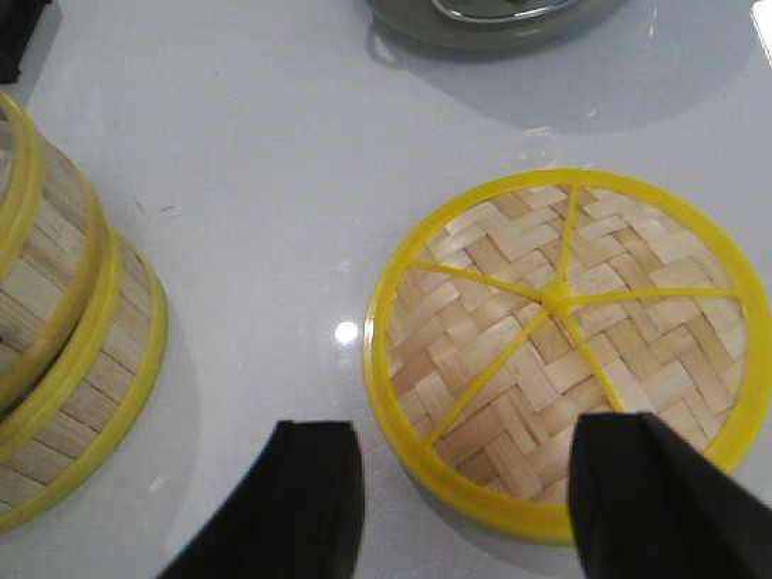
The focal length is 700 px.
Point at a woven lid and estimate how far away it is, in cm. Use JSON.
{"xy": [557, 295], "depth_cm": 36.9}
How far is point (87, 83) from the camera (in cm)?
59.4
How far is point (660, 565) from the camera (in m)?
0.078
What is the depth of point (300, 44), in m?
0.580
